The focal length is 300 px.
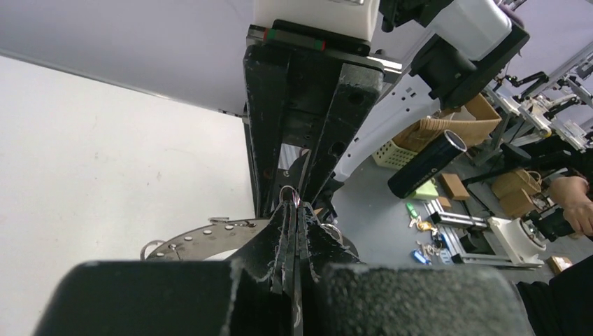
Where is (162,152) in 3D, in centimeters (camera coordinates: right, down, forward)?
(-24.4, -3.2, 53.7)

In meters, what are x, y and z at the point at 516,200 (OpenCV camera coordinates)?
(2.448, 0.335, 3.401)

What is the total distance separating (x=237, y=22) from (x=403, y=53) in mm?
401

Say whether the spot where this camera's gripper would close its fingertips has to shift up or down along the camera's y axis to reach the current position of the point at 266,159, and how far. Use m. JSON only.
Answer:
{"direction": "up", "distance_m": 0.025}

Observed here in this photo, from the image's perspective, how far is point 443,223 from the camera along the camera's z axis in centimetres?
85.0

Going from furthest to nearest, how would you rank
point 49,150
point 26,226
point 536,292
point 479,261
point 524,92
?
1. point 524,92
2. point 536,292
3. point 479,261
4. point 49,150
5. point 26,226

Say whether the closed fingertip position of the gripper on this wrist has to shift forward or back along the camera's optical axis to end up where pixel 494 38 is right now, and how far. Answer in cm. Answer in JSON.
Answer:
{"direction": "forward", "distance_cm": 21.9}

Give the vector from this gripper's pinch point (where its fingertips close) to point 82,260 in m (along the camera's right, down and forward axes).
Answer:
(-0.272, 0.093, 0.227)

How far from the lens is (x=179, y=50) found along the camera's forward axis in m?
0.607

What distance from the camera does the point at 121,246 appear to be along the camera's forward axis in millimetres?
408

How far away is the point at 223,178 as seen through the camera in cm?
57.1

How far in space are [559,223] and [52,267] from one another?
44.93 inches

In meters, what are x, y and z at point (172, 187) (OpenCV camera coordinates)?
(-0.213, 0.028, 0.504)

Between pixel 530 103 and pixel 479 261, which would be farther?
pixel 530 103

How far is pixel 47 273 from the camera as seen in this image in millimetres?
351

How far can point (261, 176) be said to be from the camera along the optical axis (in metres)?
0.184

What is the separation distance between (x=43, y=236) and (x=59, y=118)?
0.683ft

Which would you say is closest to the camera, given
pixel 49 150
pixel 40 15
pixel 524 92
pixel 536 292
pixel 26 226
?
pixel 26 226

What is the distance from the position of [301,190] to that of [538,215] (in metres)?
1.026

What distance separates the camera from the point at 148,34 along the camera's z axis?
0.569 m

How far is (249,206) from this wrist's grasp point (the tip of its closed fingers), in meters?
0.423

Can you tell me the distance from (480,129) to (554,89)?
134.24 inches

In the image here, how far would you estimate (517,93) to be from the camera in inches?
115.81

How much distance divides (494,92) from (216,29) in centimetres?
310.5

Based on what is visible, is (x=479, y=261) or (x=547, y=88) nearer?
(x=479, y=261)

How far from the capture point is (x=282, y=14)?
5.72 inches

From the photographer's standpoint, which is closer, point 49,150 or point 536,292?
point 49,150
